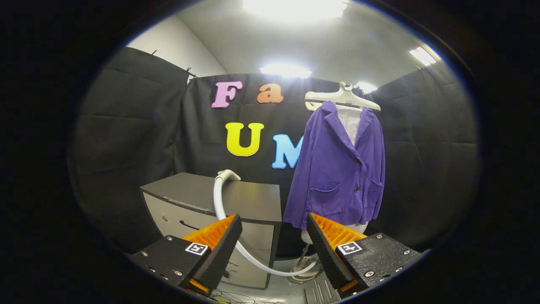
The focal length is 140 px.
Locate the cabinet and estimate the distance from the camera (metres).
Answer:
[248, 199], 0.459 metres

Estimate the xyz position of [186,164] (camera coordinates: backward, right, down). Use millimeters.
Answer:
(-982, -723, 62)

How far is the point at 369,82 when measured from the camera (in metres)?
2.22

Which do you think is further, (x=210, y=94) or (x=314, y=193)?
(x=210, y=94)

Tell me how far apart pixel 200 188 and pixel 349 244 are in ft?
1.83

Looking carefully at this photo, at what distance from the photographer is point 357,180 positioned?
1.576ft

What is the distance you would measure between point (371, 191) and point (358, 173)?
0.13m

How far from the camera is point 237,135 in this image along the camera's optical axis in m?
1.11

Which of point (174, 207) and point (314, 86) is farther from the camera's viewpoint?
point (314, 86)

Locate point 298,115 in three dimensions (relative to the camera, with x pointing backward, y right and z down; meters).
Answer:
(-1.135, 0.210, -0.421)

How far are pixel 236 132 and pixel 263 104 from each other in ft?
1.20

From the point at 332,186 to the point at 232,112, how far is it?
1.02 meters

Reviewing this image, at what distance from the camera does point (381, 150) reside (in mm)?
486

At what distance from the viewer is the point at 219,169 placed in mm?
1083

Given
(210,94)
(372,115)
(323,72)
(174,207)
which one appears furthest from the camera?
(323,72)

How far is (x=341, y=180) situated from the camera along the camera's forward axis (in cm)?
50.4

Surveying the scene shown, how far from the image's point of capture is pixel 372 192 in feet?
1.56

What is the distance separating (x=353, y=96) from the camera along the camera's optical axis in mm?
527
